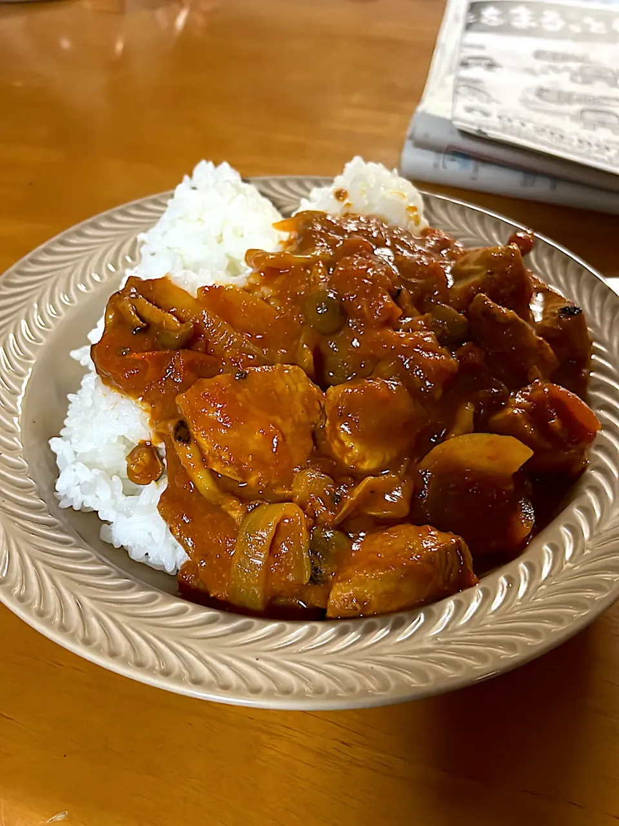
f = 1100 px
Of the rice mound located at (x=191, y=263) and the chicken curry sauce, which lies nearer to the camera? Tell me briefly.
The chicken curry sauce, by the look of it.
Of the spot at (x=184, y=221) and the chicken chunk located at (x=401, y=572), which lies nearer to the camera? Tell me briefly.
The chicken chunk located at (x=401, y=572), by the look of it.
Of the sliced onion located at (x=261, y=552) and the spot at (x=551, y=226), which lies nearer to the camera? Tell me briefly.
The sliced onion located at (x=261, y=552), by the look of it.
I'd like the distance from the camera to the spot at (x=207, y=319). A rough figure will do. Tell me briefly.
40 centimetres from the camera.
How far apart, point to point, are the spot at (x=184, y=221) and the sliced onion located at (x=261, y=552)? A rough figure will do. Tell me briefly.
Best guess: 18 centimetres.
How far away does the spot at (x=582, y=381) sit from the point where this was shot? A rough figure will do. Tell me briefly.
The spot at (x=582, y=381) sits about 41 centimetres away.
What's the length of the vector from the rice mound located at (x=191, y=263) to the chicken curry sauce located at (x=351, y=413)? A rough figure will do. Tell me briefly.
Approximately 13 centimetres.
